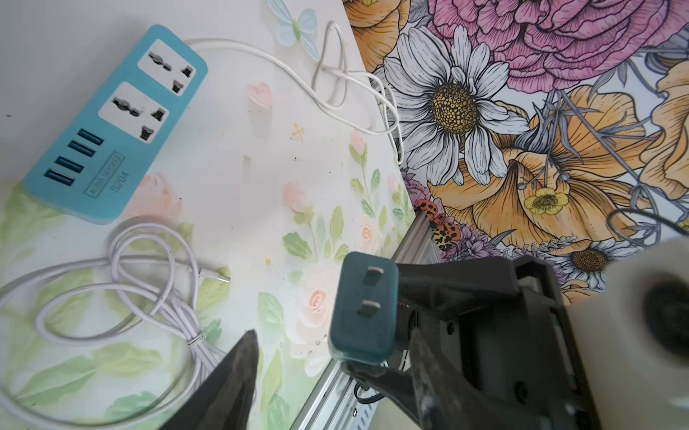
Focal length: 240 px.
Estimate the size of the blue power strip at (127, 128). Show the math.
Actual size ≈ 16.1 cm
Opposite edges: (60, 210), (192, 49)
Apparent size = sqrt((192 - 60)^2 + (210 - 49)^2) = 208 px
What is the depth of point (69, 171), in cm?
16.1
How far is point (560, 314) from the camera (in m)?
0.12
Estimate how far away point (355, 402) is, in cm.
37.0
